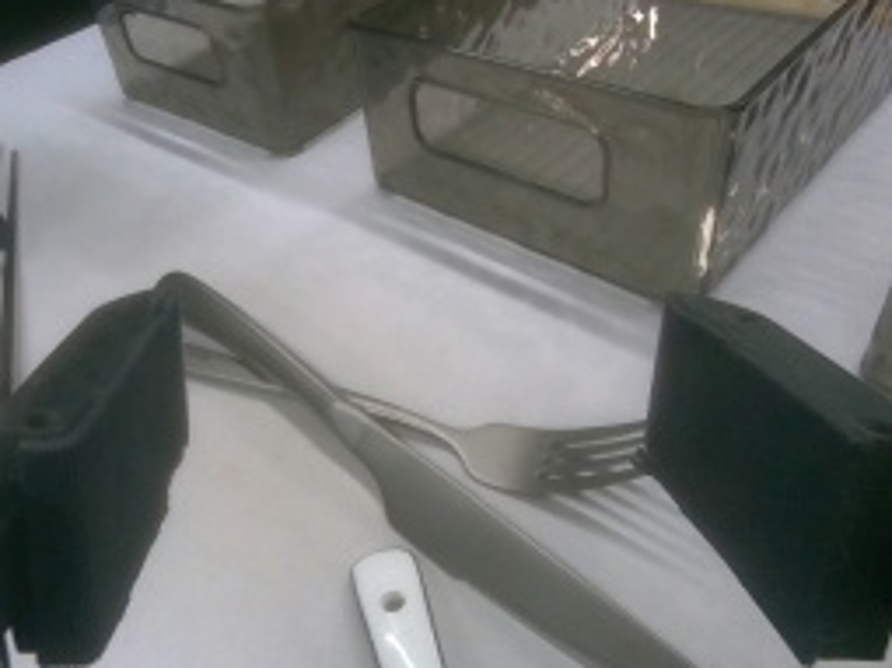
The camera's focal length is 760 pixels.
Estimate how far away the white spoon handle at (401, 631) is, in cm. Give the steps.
Real span ≈ 1.5 cm
Edge pixels: (372, 640), (432, 623)
Span in pixels = √((432 - 372)² + (640 - 623)²) = 62 px
Distance = focal length · real span / span in pixels = 760 · 1.5 / 62 = 18.4 cm
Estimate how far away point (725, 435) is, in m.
0.086
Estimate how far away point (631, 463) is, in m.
0.216
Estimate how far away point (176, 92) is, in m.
0.410
